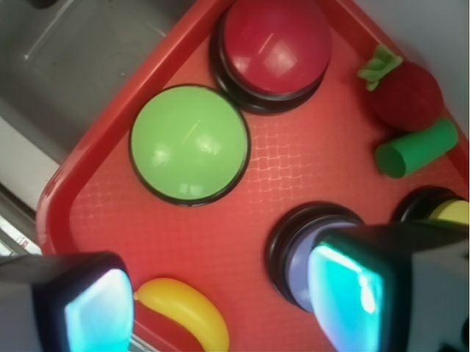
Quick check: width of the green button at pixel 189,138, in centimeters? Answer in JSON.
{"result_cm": 7.4}

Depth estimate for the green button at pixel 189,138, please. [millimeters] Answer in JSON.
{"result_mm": 145}

